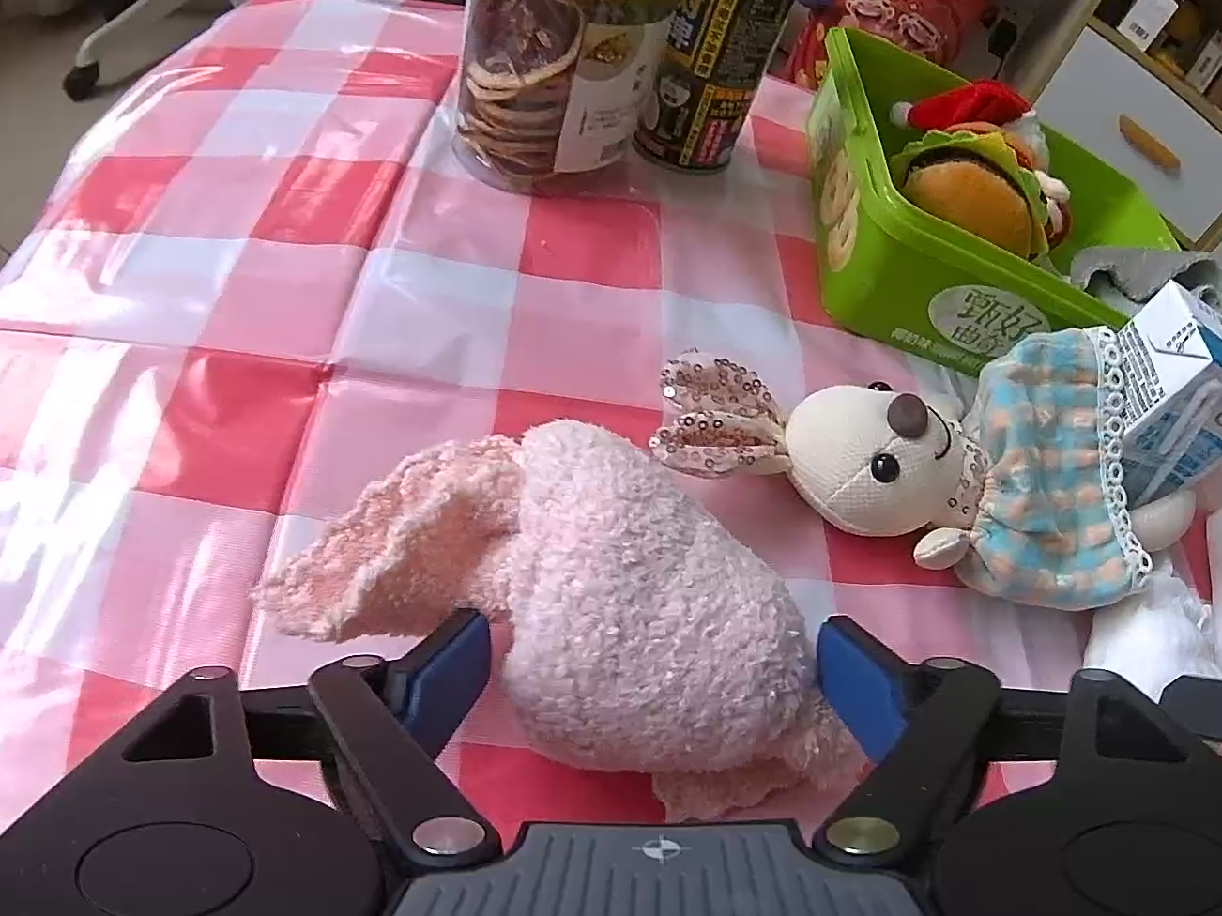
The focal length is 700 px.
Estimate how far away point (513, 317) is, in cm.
23.7
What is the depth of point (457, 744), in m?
0.159
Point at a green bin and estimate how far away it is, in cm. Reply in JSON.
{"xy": [907, 275], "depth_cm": 24.9}
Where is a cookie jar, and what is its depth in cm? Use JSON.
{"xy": [560, 59], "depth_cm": 22.6}
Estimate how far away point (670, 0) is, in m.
0.226
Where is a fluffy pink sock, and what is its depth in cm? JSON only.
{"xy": [623, 584], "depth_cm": 13.6}
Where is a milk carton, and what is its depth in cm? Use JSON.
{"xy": [1185, 396], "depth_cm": 18.9}
